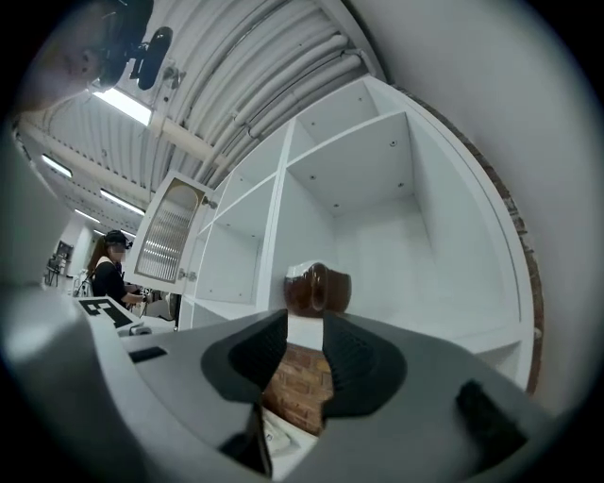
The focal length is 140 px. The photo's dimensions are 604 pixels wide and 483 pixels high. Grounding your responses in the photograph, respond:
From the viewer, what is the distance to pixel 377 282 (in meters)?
0.331

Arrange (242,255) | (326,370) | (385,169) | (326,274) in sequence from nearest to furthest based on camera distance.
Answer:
(326,274) → (385,169) → (326,370) → (242,255)

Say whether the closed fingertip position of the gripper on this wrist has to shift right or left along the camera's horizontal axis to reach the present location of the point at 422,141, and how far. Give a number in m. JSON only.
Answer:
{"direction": "right", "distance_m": 0.191}

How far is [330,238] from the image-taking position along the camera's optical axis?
0.410m

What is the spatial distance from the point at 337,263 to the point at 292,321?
279mm

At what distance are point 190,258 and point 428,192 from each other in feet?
3.200

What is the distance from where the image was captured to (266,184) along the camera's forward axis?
34.8 centimetres

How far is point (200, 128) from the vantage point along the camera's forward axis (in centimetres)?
126.5

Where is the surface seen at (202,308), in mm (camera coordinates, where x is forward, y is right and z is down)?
(424, -372, 251)

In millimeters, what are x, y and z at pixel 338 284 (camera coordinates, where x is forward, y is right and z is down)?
(170, 43, 56)

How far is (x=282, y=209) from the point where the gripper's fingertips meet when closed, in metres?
0.189

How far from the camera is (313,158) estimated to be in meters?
0.273

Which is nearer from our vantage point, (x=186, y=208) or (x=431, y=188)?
(x=431, y=188)

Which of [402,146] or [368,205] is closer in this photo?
[402,146]

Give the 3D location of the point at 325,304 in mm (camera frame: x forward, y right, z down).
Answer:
(158, 25, 77)

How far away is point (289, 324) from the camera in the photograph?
155 millimetres

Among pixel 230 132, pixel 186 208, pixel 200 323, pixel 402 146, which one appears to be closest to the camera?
pixel 402 146

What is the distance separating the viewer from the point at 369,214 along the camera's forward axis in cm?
39.7

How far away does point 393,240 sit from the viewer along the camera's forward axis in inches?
13.24

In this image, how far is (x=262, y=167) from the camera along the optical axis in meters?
0.659

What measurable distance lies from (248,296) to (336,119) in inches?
31.59

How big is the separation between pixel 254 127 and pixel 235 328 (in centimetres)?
143.3

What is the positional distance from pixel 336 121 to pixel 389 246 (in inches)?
18.60

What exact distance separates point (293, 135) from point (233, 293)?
619 millimetres

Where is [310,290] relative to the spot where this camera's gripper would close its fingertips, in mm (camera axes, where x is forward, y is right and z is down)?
(53, 14, 6)

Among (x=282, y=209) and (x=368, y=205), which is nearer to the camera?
(x=282, y=209)

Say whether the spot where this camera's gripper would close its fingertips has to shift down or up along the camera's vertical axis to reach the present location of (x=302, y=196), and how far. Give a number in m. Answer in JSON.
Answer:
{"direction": "up", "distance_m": 0.154}
